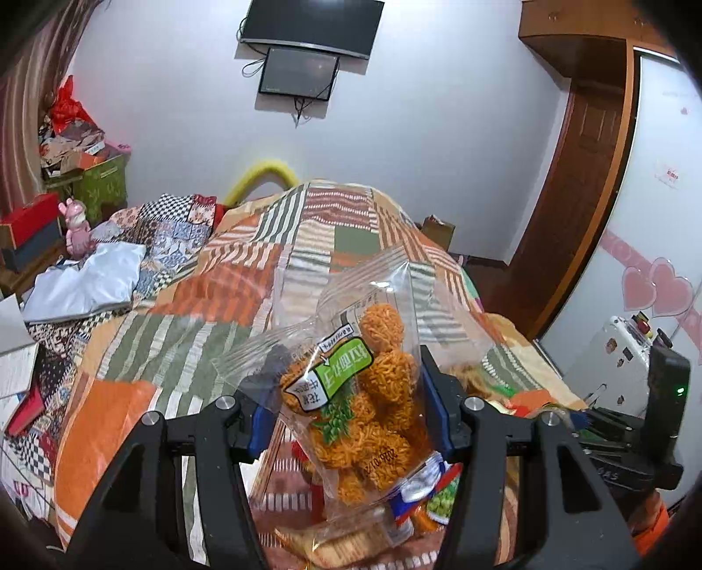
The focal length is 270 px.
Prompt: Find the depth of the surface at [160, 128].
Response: Maybe 1.098 metres.

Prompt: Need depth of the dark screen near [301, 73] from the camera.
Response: That's 1.094 metres.

